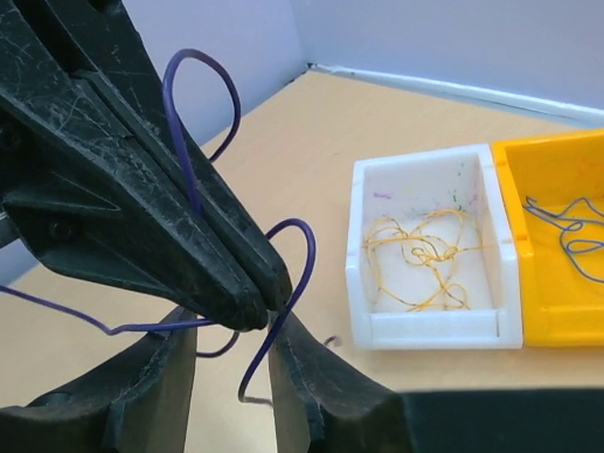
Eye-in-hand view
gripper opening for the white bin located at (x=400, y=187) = 117 mm
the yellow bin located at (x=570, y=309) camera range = 309 mm
